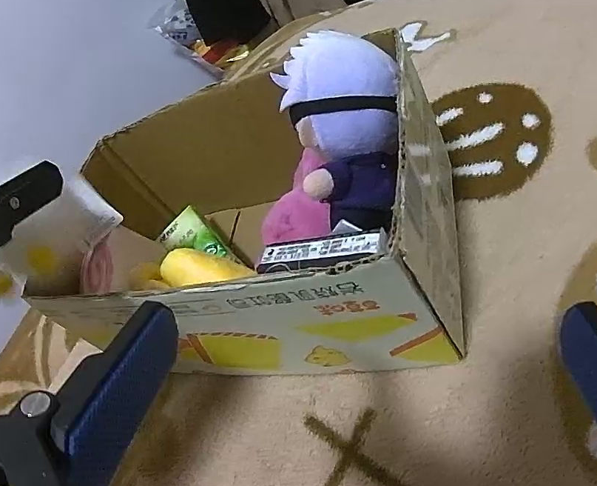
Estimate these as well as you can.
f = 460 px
The camera is separated from the point at 422,464 by 199 mm.
The depth of the point at 405,449 is 208 mm.
From the lens, the point at 189,273 is about 235 mm away.
From the viewpoint of this photo, the point at 141,432 is 294 mm away.
The scene depth at the point at 133,114 is 1246 mm.
The camera is separated from the point at 347,149 by 201 mm.
The actual distance between the point at 141,432 and the point at 133,114 is close to 1138 mm.
